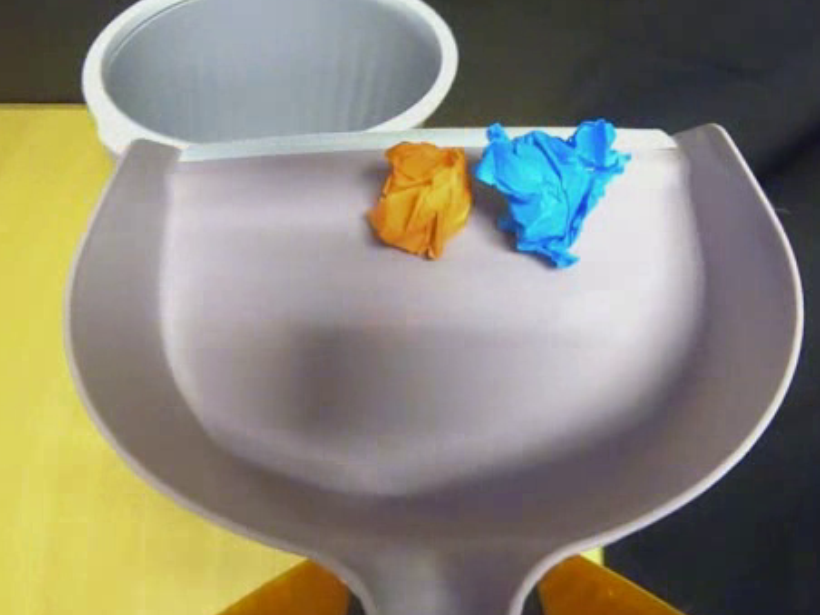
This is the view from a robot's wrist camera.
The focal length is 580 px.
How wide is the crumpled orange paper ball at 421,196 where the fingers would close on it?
roughly 29 millimeters

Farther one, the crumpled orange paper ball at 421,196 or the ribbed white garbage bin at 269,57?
It would be the ribbed white garbage bin.

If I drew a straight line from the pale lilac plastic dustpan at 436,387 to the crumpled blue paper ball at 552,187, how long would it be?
I'd say 78 millimeters.

